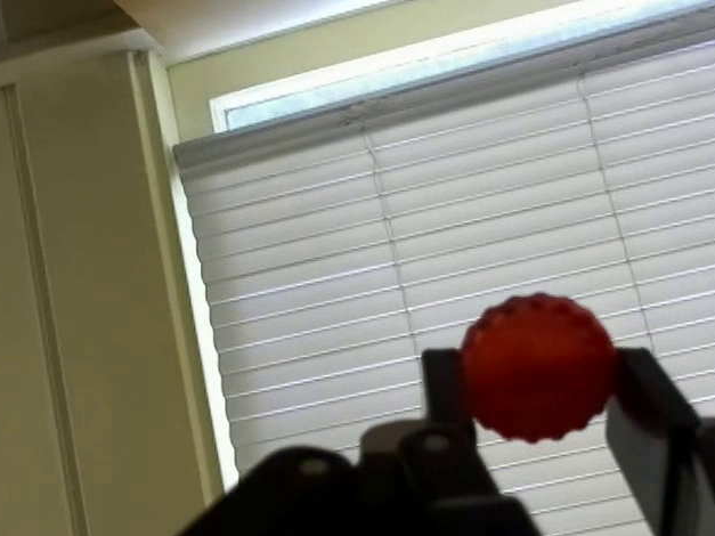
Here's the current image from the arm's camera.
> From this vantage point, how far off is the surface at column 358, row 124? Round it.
78 cm.
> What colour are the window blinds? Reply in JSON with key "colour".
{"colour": "white"}
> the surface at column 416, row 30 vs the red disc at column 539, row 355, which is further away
The surface at column 416, row 30.
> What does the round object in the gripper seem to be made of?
Shiny plastic, perhaps
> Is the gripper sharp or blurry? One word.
Blurry
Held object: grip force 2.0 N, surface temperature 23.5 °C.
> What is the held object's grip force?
2.0 N
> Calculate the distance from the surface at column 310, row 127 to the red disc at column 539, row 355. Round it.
66 cm.
